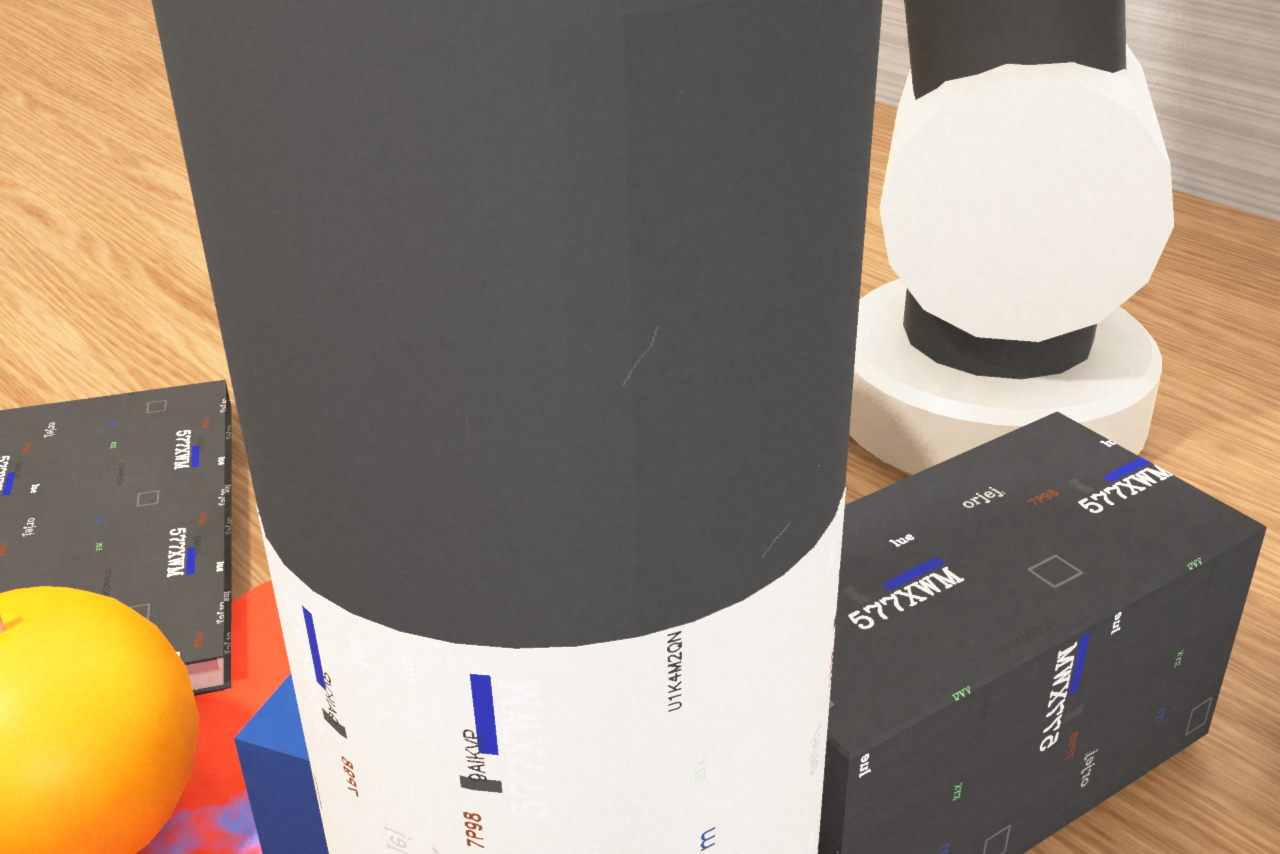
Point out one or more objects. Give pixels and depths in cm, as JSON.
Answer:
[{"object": "box", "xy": [1022, 641], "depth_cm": 29.2}]

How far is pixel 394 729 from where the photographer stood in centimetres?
18.1

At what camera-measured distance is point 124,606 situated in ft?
1.082

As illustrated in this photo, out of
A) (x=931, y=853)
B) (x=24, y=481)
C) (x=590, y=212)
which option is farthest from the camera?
(x=24, y=481)

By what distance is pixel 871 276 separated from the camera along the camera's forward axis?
609 millimetres

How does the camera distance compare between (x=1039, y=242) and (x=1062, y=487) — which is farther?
(x=1039, y=242)

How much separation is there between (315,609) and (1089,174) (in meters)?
0.304

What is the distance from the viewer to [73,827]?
0.296 m

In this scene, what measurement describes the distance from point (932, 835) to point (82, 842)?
7.43 inches

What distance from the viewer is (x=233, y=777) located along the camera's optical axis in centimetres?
35.7

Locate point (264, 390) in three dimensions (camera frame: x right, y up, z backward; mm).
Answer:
(-46, 4, -164)

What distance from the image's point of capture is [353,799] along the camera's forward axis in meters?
0.198

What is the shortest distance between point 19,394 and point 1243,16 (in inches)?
22.26

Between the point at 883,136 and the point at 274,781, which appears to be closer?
the point at 274,781

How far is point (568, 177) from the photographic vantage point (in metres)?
0.135

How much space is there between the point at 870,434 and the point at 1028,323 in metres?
0.071

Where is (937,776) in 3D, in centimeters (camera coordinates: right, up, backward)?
(6.4, -7.5, -28.8)

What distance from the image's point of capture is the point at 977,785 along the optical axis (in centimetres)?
30.0
